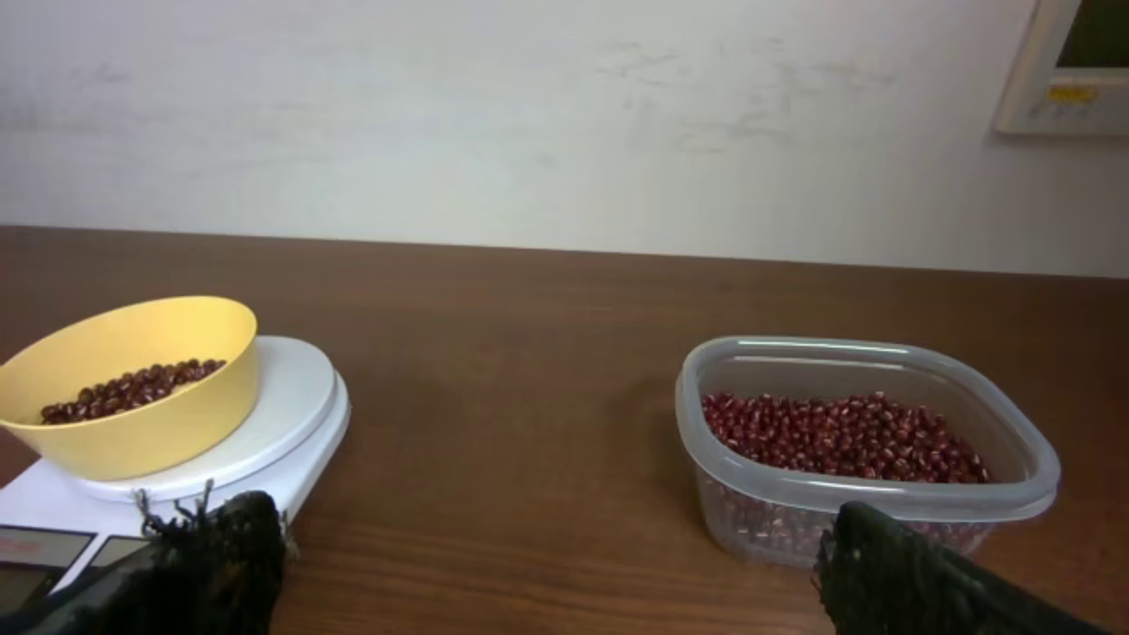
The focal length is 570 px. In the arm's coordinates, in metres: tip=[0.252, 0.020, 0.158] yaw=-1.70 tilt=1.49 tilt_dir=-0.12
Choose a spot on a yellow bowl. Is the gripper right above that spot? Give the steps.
Yellow bowl: at (163, 332)
Going straight down, the gripper lands: below the picture
Error right in the picture: about -0.245 m
Error up in the picture: about 0.229 m
Picture right, in the arm's axes = (cos(yaw), sin(yaw)) = (cos(-1.70), sin(-1.70)) = (-0.129, -0.992)
Picture up, in the arm's axes = (-sin(yaw), cos(yaw)) = (0.992, -0.129)
Move = error right * picture right + error up * picture up = -0.245 * (-0.129, -0.992) + 0.229 * (0.992, -0.129) = (0.259, 0.213) m
Goal = tip + move = (0.252, 0.020) + (0.259, 0.213) = (0.511, 0.233) m
Distance to move = sqrt(0.259^2 + 0.213^2) = 0.335 m
Lined up (within 0.02 m)? 0.335 >= 0.02, so no
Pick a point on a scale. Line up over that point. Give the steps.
Scale: at (67, 517)
Going straight down, the gripper lands: below the picture
Error right in the picture: about -0.244 m
Error up in the picture: about 0.127 m
Picture right, in the arm's axes = (cos(yaw), sin(yaw)) = (cos(-1.70), sin(-1.70)) = (-0.129, -0.992)
Picture up, in the arm's axes = (-sin(yaw), cos(yaw)) = (0.992, -0.129)
Move = error right * picture right + error up * picture up = -0.244 * (-0.129, -0.992) + 0.127 * (0.992, -0.129) = (0.157, 0.226) m
Goal = tip + move = (0.252, 0.020) + (0.157, 0.226) = (0.409, 0.246) m
Distance to move = sqrt(0.157^2 + 0.226^2) = 0.275 m
Lined up to begin with (within 0.02 m)? 0.275 >= 0.02, so no
